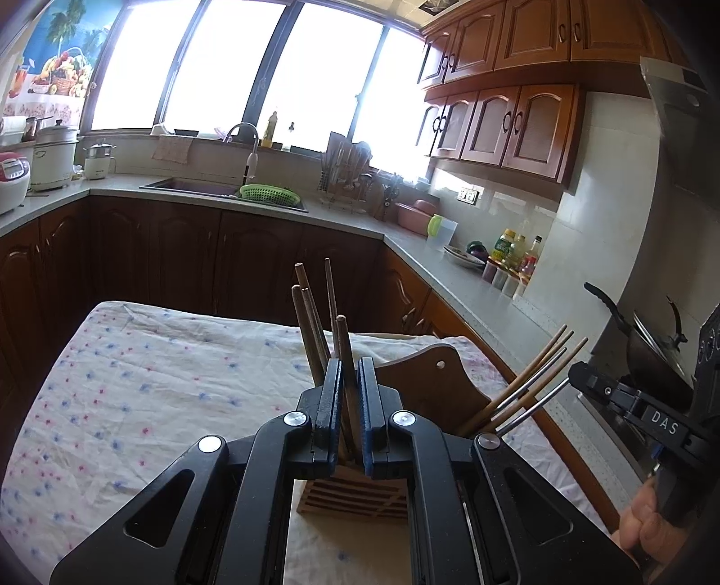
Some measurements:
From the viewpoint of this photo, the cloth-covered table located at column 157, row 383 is 0.28 m away.
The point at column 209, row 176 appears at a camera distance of 1.38 m.
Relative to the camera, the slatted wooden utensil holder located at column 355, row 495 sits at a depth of 0.18 m.
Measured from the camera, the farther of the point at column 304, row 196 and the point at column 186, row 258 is the point at column 304, row 196.
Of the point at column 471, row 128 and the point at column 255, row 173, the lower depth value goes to the point at column 471, row 128.
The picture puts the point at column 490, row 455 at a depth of 0.06 m.
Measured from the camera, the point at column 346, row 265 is 1.24 m away.
